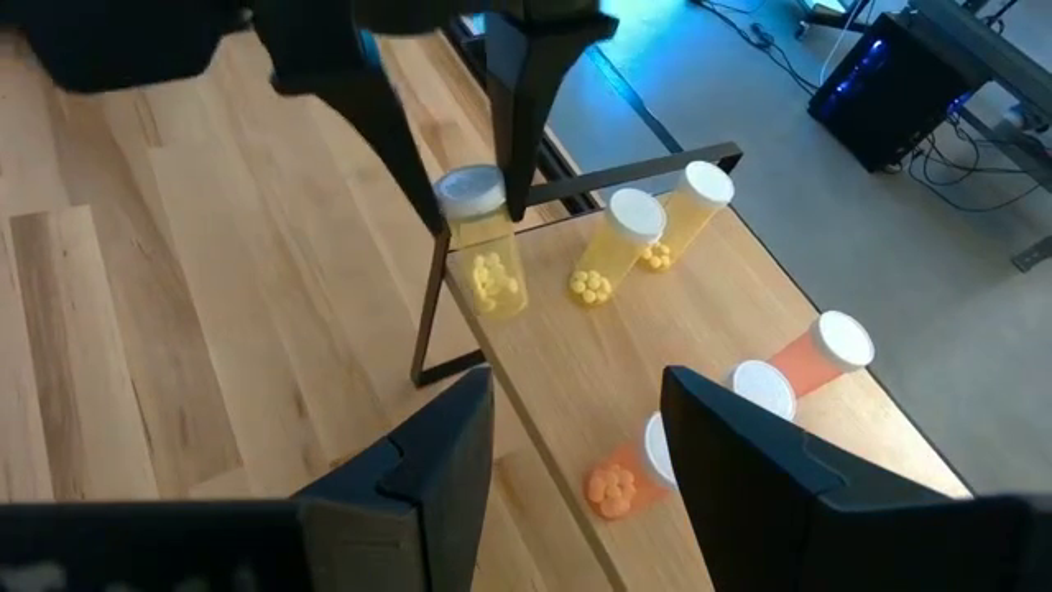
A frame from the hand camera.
Q1. Estimate the yellow medicine bottle @ (469, 189)'s real width, not how big it looks in the image.
A1. 22 millimetres.

Q2. Measure the width of the white cap @ (633, 208) from the image.
A2. 27 millimetres.

Q3. depth from camera for the pink bottle @ (830, 352)
A3. 220 millimetres.

Q4. Depth estimate for the white cap @ (633, 208), please.
A4. 231 millimetres.

